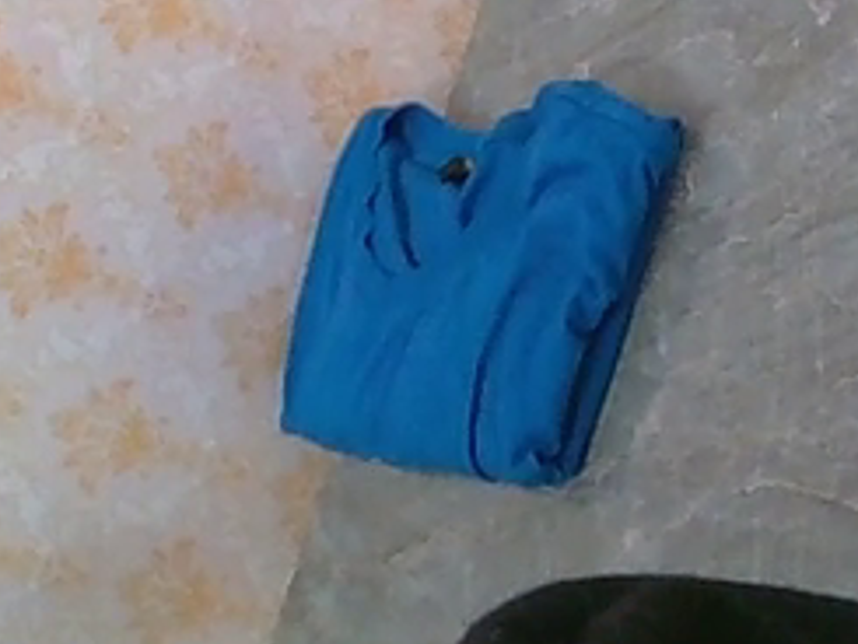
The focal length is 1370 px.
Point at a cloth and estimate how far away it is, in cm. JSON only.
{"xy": [481, 257], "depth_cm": 59.2}
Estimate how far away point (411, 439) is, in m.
0.603
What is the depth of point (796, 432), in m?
0.462
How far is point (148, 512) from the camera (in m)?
0.701
